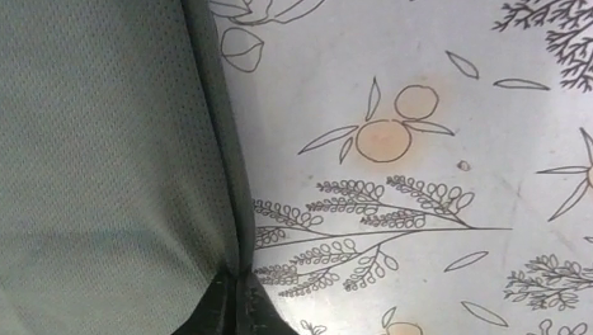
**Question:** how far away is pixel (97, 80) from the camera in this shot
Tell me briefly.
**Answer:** I'd estimate 12.1 centimeters.

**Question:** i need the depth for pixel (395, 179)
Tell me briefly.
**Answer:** Depth: 12.7 centimeters.

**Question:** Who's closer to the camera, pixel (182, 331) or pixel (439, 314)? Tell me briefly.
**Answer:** Pixel (182, 331) is nearer the lens.

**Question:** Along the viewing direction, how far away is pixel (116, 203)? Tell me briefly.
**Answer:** Looks like 13.9 centimeters.

